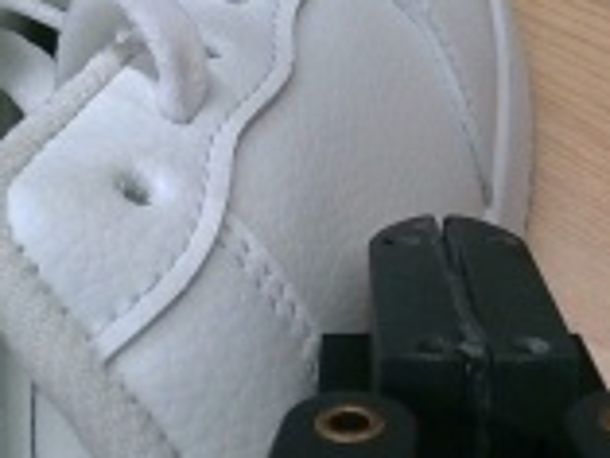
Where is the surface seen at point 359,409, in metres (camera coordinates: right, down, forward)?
(0.005, 0.015, 0.071)

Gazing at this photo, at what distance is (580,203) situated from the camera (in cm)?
18.1

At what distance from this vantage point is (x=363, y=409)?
2.81 inches

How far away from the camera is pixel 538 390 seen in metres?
0.07

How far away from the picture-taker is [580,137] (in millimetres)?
188

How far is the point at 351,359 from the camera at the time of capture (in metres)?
0.09

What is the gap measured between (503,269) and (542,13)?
0.447 ft

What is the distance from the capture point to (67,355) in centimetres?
7.9

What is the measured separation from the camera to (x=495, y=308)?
8.4 centimetres

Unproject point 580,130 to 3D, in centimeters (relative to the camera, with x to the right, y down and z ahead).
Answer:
(6.3, -2.3, 19.0)

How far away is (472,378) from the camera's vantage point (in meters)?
0.08

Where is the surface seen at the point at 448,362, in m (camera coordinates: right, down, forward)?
(0.013, 0.012, 0.076)

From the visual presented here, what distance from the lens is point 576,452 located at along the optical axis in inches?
2.63
